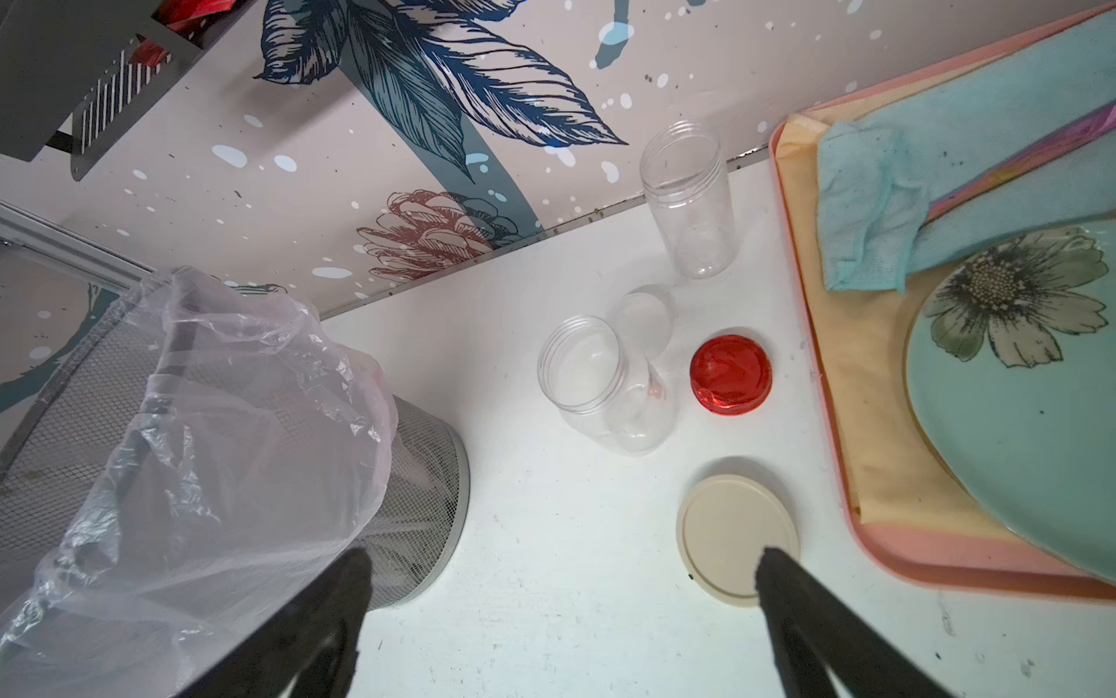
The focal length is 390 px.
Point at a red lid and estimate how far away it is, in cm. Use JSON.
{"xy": [731, 374], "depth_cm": 32.3}
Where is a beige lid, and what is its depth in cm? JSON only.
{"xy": [731, 531], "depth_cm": 28.3}
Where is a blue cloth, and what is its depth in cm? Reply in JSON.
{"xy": [875, 199], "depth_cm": 31.5}
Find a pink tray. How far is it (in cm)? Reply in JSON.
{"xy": [846, 423], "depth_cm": 26.7}
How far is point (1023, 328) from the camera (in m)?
0.248
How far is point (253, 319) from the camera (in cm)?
22.7
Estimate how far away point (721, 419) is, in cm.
32.4
